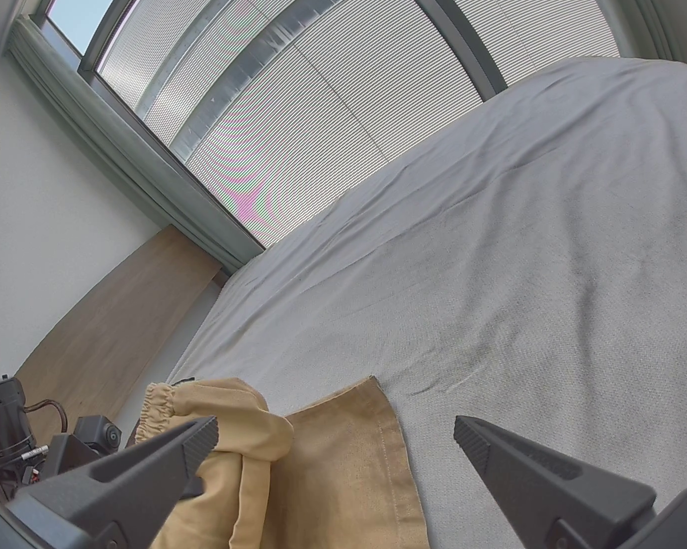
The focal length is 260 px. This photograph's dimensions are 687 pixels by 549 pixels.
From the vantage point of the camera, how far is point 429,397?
21.0 cm

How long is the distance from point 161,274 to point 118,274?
213 millimetres

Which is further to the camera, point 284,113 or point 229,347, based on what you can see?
point 284,113

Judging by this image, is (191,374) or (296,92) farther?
(296,92)

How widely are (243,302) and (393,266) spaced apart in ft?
2.02

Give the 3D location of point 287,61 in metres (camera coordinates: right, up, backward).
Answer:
(-0.234, 0.933, -0.925)

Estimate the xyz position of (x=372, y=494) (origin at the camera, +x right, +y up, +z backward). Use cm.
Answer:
(2.5, -18.3, -17.2)

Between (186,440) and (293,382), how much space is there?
314mm

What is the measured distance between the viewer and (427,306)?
0.972ft

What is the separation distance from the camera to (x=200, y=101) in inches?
40.56

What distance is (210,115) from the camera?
3.509 feet

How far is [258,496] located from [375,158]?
1240 mm

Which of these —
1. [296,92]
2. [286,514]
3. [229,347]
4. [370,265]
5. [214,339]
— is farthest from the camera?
[296,92]

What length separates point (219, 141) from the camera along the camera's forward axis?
113.1 cm

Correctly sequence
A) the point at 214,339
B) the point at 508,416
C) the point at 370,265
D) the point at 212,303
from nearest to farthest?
the point at 508,416 → the point at 370,265 → the point at 214,339 → the point at 212,303

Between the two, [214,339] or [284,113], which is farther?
[284,113]

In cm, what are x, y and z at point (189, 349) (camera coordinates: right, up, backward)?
(-61.5, -29.2, -90.1)

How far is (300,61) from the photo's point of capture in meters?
0.93

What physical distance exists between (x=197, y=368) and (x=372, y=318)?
24.50 inches

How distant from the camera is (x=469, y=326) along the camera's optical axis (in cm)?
23.6

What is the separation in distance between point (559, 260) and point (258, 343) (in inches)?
21.38

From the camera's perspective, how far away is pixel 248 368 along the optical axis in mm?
485

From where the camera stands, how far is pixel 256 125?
1086 mm
